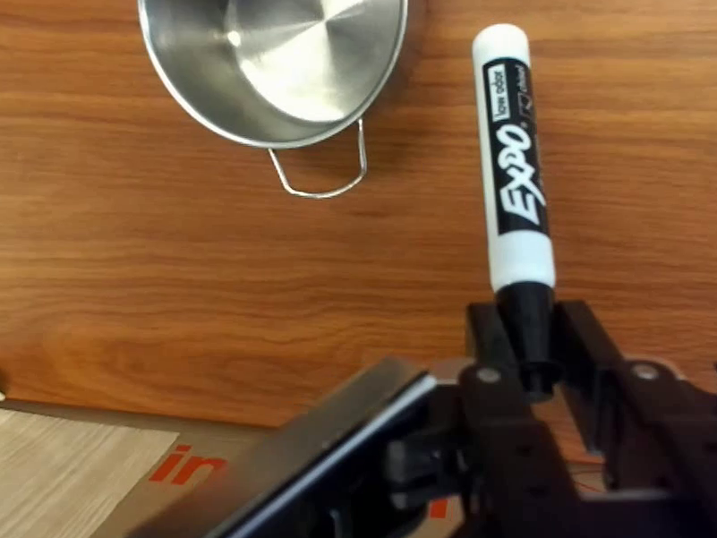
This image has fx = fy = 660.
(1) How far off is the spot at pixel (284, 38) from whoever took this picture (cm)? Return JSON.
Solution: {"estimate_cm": 29.4}
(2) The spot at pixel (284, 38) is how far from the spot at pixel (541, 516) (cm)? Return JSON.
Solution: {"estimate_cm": 25.7}
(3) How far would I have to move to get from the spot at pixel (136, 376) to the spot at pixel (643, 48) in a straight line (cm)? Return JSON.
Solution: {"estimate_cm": 30.5}
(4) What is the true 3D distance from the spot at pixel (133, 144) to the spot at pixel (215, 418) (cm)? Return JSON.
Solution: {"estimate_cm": 15.2}
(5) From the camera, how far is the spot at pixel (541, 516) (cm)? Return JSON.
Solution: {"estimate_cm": 8.0}
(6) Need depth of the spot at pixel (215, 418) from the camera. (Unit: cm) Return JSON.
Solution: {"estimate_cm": 37.3}
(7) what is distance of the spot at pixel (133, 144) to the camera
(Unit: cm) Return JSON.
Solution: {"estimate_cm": 33.5}
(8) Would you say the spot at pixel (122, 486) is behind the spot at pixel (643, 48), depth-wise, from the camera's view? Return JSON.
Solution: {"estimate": true}
